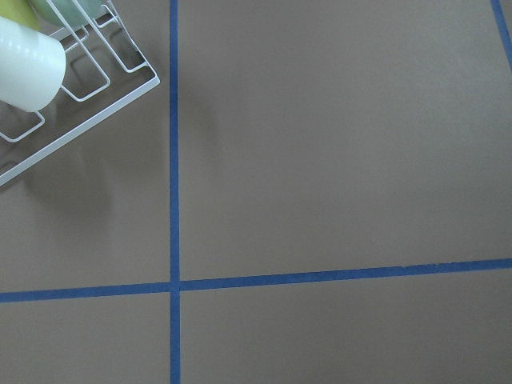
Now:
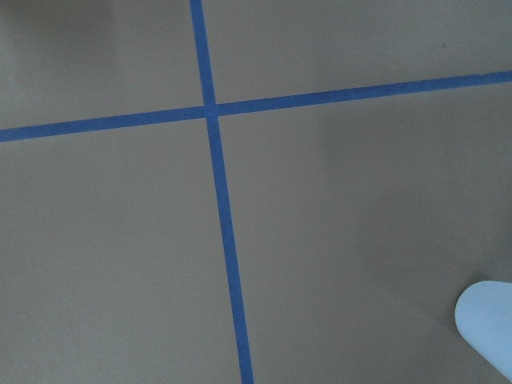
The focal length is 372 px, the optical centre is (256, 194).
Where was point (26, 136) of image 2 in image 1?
[31, 298]
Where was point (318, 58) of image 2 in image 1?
[264, 247]
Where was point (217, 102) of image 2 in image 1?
[180, 279]
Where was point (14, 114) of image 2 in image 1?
[25, 279]
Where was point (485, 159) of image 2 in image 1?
[409, 343]
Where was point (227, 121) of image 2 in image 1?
[186, 295]
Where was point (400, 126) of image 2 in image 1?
[331, 309]
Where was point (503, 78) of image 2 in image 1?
[424, 270]
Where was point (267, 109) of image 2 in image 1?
[220, 287]
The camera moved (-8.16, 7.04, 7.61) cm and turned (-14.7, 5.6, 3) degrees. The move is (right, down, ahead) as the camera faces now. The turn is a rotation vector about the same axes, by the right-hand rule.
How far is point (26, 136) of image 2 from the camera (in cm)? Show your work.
In image 1: (31, 298)
Lens distortion: small
With the camera's turn undone = (31, 298) rotated by (14.7, -5.6, -3) degrees = (-7, 216)
Shift in y = 216 - 136 = 80 px
Pixels from centre = 216 - 194 = 22 px
Depth = (focal length * move down - pixels from centre * move ahead) / shift = (372 * 7.04 - 22 * 7.61) / 80 = (2618.88 - 167.42) / 80 = 2451.46 / 80 = 30.6 cm
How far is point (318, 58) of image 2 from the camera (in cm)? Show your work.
In image 1: (264, 247)
Lens distortion: small
With the camera's turn undone = (264, 247) rotated by (14.7, -5.6, -3) degrees = (228, 151)
Shift in y = 151 - 58 = 93 px
Pixels from centre = 151 - 194 = -43 px
Depth = (focal length * move down - pixels from centre * move ahead) / shift = (372 * 7.04 - (-43) * 7.61) / 93 = (2618.88 - (-327.23)) / 93 = 2946.11 / 93 = 31.7 cm
